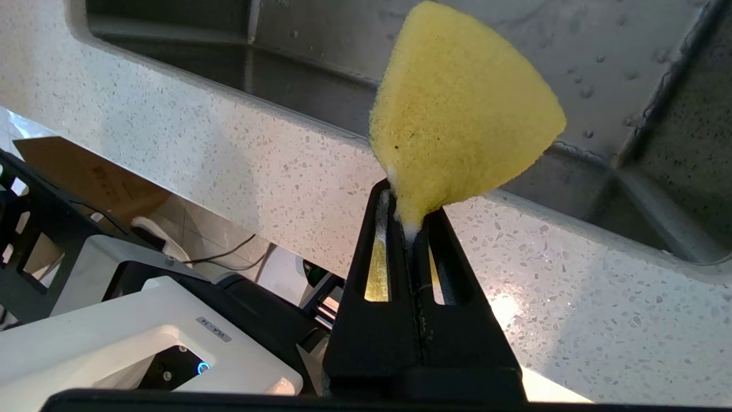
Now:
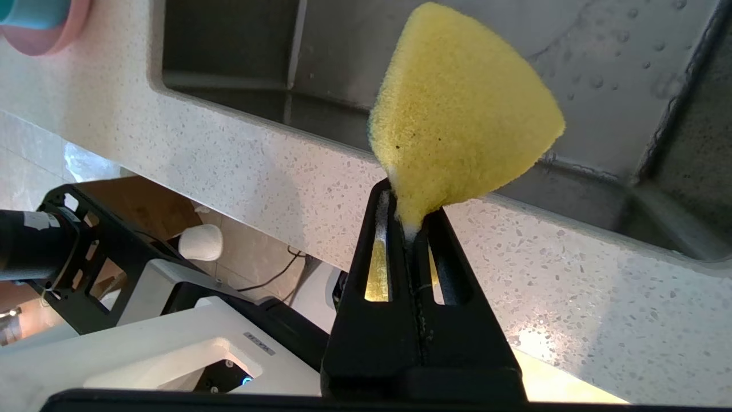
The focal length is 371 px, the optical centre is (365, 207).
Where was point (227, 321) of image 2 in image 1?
[178, 304]
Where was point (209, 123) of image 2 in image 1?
[145, 83]
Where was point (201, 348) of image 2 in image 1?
[146, 336]
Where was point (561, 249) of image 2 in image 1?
[543, 246]
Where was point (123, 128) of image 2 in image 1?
[44, 83]
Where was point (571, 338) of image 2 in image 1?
[545, 340]
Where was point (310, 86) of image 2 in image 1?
[274, 42]
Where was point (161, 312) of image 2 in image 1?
[104, 294]
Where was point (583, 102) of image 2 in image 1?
[571, 73]
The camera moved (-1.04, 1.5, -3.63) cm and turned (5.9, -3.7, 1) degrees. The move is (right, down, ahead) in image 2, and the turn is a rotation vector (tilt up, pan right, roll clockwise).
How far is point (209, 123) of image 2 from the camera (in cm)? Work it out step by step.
In image 1: (145, 83)
Lens distortion: small
Without the rotation = (145, 83) rotated by (-5.9, 3.7, -1) degrees = (180, 131)
Parallax in x = 180 - 209 = -29 px
Pixels from centre = 180 - 365 = -185 px
Depth = (focal length * move right - pixels from centre * move ahead) / parallax = (371 * (-1.04) - (-185) * (-3.63)) / (-29) = (-385.84 - 671.55) / (-29) = -1057.39 / (-29) = 36.5 cm
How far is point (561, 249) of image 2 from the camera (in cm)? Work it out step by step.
In image 1: (543, 246)
Lens distortion: small
Without the rotation = (543, 246) rotated by (-5.9, 3.7, -1) degrees = (578, 284)
Parallax in y = 284 - 249 = 35 px
Pixels from centre = 284 - 207 = 77 px
Depth = (focal length * move down - pixels from centre * move ahead) / parallax = (371 * 1.5 - 77 * (-3.63)) / 35 = (556.5 - (-279.51)) / 35 = 836.01 / 35 = 23.9 cm
